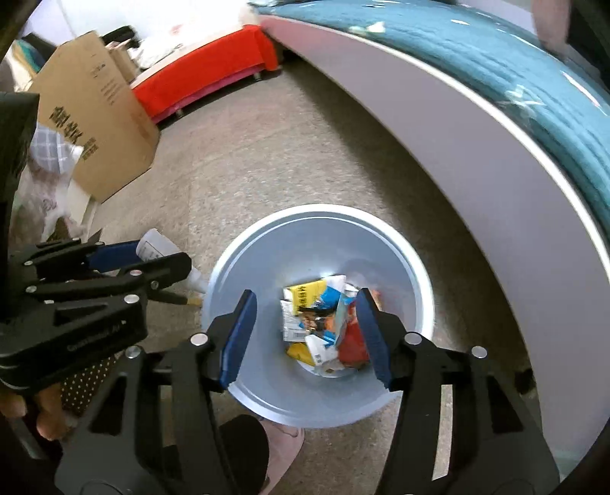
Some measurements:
Input: Is point column 463, row 339 nearer than 5.7 inches to the camera or not? Format: JSON
Output: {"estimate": false}
Input: Which of these is closer to the viewer: the red bench at column 206, row 80 or point column 456, row 342? Format: JSON
Output: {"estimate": "point column 456, row 342"}
Input: Point column 278, row 84 is how far from the camera? Measure in inches. Format: JSON
Output: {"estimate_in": 37.0}
Input: Depth to point column 337, row 166, please. Measure in inches. Format: JSON
Output: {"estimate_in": 23.6}
